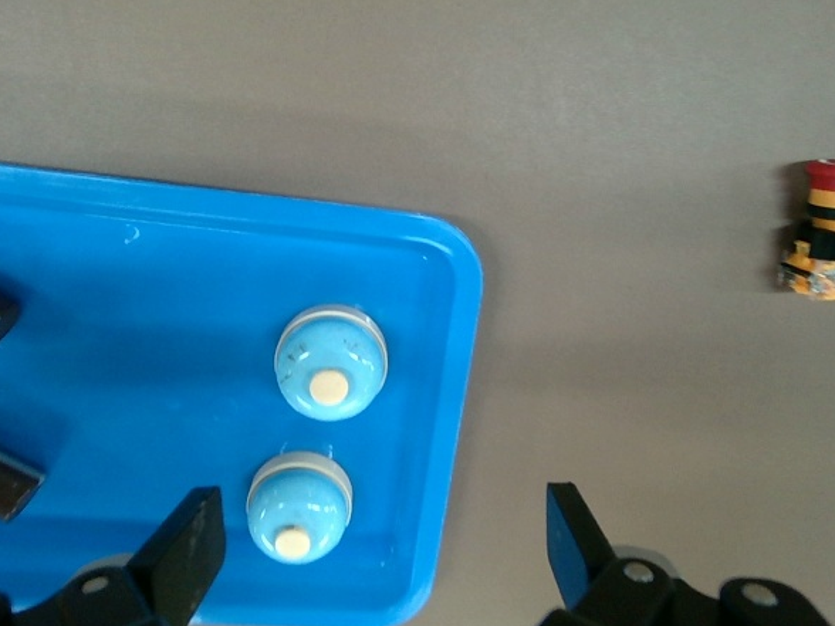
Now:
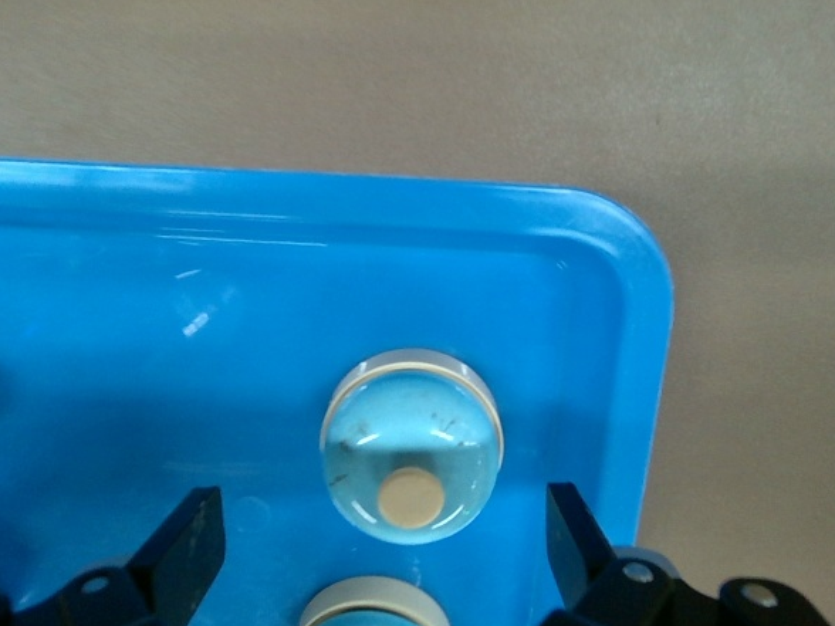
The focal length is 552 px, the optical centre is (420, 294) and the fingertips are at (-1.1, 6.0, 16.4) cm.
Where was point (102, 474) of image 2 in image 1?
[123, 378]
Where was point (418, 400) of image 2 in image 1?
[335, 332]
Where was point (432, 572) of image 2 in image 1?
[341, 448]
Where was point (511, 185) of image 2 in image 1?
[391, 211]
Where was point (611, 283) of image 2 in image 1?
[448, 271]
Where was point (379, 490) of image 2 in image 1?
[310, 381]
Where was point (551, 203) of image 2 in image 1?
[414, 223]
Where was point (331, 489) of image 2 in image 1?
[281, 384]
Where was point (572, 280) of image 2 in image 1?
[431, 267]
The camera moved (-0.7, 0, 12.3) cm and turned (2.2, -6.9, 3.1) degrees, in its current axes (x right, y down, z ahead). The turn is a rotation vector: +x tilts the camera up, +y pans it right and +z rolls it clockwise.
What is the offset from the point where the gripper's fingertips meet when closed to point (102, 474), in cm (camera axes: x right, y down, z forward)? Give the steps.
In image 1: (123, 378)
Lens distortion: small
Without the rotation = (123, 378) rotated by (-2.2, 6.9, -3.1) degrees = (207, 408)
Parallax in x = 207 - 102 = 105 px
Pixels from centre = 207 - 420 = -213 px
Depth = (focal length × move right - pixels from centre × move ahead) / parallax = (552 × (-0.7) - (-213) × 12.3) / 105 = (-386.4 - (-2619.9)) / 105 = 2233.5 / 105 = 21.3 cm
Right of the camera ≈ -12.5 cm
Down from the camera ≈ 7.0 cm
From the fingertips = (right, down, depth) - fingertips = (-12.5, 7.0, 21.3) - (-1.1, 6.0, 16.4) = (-11.4, 1.0, 4.9) cm
Is that point where the fingertips would close? no
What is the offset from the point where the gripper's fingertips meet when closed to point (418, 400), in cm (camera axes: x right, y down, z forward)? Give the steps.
In image 1: (335, 332)
Lens distortion: small
Without the rotation = (335, 332) rotated by (-2.2, 6.9, -3.1) degrees = (405, 356)
Parallax in y = 356 - 400 = -44 px
Pixels from centre = 356 - 294 = 62 px
Depth = (focal length × move down - pixels from centre × move ahead) / parallax = (552 × 0 - 62 × 12.3) / (-44) = (0 - 762.6) / (-44) = -762.6 / (-44) = 17.3 cm
Right of the camera = (x - centre x) × depth / focal length = (418 - 420) × 17.3 / 552 = -0.1 cm
Down from the camera = (y - centre y) × depth / focal length = (400 - 294) × 17.3 / 552 = 3.3 cm
From the fingertips = (right, down, depth) - fingertips = (-0.1, 3.3, 17.3) - (-1.1, 6.0, 16.4) = (1.0, -2.7, 0.9) cm
Is that point where the fingertips would close? no
